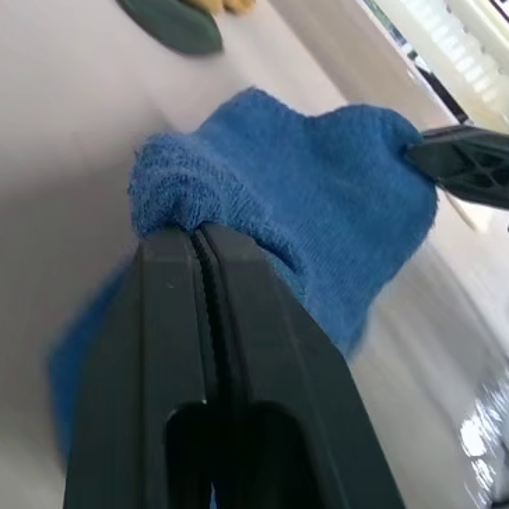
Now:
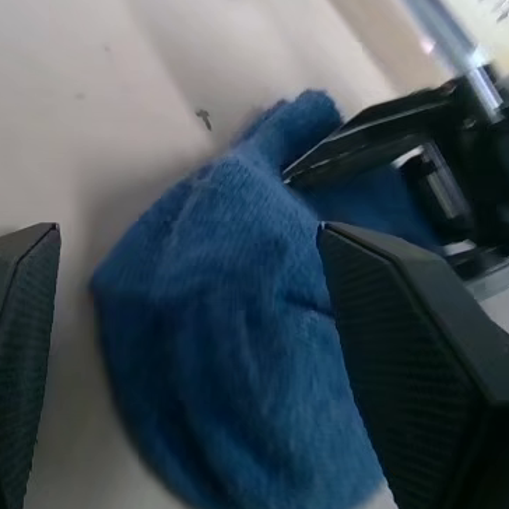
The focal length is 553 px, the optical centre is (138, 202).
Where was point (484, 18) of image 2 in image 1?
[450, 63]
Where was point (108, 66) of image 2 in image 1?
[73, 152]
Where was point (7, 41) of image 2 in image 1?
out of view
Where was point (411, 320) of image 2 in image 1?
on the gripper
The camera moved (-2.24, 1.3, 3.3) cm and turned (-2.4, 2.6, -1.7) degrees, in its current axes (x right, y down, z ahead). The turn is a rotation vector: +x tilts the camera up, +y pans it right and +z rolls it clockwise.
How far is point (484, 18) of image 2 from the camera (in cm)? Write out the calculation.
Match in image 1: (450, 63)
Lens distortion: too large to triangulate
Estimated depth ~ 36.3 cm
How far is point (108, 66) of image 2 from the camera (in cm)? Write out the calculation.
Match in image 1: (73, 152)
Lens distortion: small
Without the rotation = (73, 152) rotated by (2.4, -2.6, 1.7) degrees = (49, 126)
Disparity in y = 126 - 66 = 60 px
Pixels from centre = 126 - 202 = -76 px
Depth = (focal length * move down - pixels from centre * move ahead) / disparity = (553 * 1.3 - (-76) * 3.3) / 60 = (718.9 - (-250.8)) / 60 = 969.7 / 60 = 16.2 cm
